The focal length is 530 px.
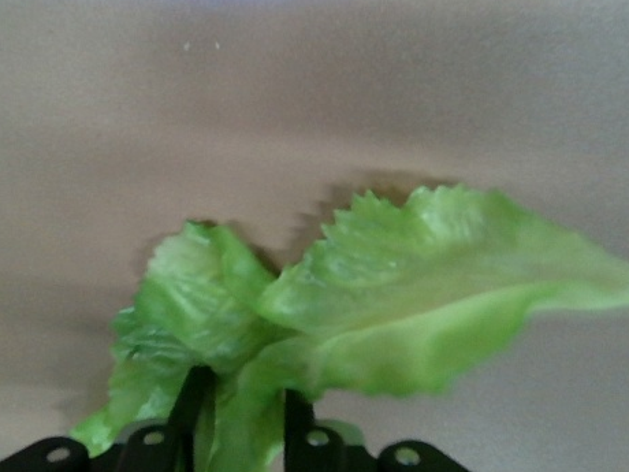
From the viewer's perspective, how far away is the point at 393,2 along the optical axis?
119 millimetres

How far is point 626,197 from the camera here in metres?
0.146

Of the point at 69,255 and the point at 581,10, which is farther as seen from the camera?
the point at 69,255

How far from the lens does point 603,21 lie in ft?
0.404

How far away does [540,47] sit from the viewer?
12.5 centimetres

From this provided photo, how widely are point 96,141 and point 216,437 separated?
8.1 centimetres

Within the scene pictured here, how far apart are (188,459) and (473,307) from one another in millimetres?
78

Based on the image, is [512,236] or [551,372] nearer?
[512,236]

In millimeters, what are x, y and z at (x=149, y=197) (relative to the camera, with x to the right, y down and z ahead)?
(-44, -10, 138)

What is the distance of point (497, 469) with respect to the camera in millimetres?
195

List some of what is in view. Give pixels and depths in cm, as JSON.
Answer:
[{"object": "lettuce leaf", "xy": [393, 301], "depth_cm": 13.2}]

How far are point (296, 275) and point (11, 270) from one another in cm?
8.2

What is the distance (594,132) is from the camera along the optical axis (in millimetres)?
136

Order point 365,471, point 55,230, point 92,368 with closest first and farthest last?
1. point 365,471
2. point 55,230
3. point 92,368

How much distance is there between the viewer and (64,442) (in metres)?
0.114

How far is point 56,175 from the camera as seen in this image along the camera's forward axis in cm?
13.4

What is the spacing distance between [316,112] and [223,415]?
3.16 inches

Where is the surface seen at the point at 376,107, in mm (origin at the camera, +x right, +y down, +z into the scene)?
(15, -32, 130)
